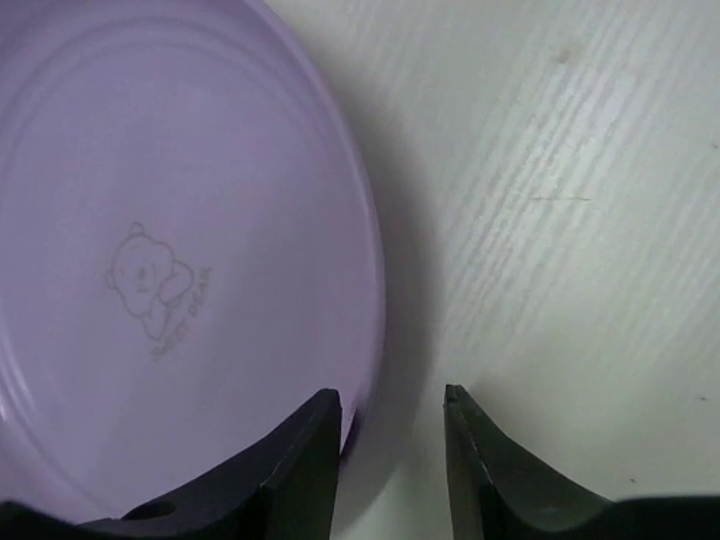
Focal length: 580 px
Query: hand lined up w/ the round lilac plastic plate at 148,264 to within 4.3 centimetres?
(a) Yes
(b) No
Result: b
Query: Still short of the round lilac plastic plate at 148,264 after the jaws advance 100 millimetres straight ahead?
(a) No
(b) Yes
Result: a
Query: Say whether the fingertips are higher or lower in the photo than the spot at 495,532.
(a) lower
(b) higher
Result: b
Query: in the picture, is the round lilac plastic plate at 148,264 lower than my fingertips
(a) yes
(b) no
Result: b
